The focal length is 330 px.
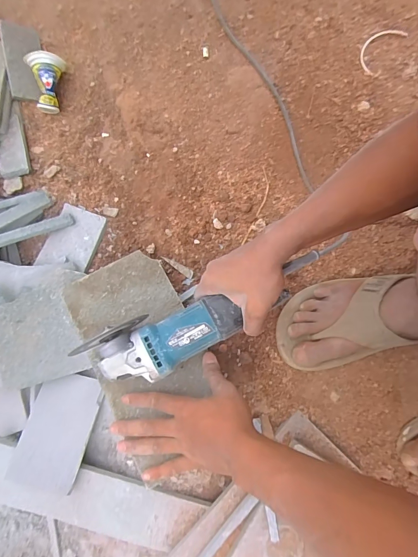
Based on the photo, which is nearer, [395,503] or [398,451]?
[395,503]

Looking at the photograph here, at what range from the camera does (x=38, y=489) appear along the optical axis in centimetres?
45.4

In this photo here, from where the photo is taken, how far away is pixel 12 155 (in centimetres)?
56.2

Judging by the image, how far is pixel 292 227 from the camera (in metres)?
0.352

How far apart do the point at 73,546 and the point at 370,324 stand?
21.12 inches

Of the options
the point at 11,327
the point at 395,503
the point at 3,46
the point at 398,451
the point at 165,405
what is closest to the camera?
the point at 395,503

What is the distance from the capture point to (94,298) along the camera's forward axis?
1.579 ft

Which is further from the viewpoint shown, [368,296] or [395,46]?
[395,46]

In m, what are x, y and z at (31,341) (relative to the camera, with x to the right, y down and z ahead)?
(-0.266, 0.094, 0.484)

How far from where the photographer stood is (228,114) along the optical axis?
55.8 centimetres

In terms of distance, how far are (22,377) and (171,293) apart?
246 millimetres

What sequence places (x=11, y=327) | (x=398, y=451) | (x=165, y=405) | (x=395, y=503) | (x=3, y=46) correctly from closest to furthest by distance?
1. (x=395, y=503)
2. (x=165, y=405)
3. (x=11, y=327)
4. (x=398, y=451)
5. (x=3, y=46)

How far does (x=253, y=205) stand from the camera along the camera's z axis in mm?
546

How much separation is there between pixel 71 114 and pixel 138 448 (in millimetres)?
599

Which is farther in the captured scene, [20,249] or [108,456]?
[20,249]

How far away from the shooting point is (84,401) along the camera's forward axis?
49.9 centimetres

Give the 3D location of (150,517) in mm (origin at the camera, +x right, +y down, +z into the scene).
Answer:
(-85, 345, 479)

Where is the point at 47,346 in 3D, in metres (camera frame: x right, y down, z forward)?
(-0.245, 0.102, 0.490)

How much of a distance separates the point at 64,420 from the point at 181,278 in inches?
10.87

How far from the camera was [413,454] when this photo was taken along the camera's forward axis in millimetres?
526

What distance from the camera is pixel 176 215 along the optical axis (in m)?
0.553

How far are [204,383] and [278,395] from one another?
13.1cm

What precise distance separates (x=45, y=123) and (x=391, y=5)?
656mm
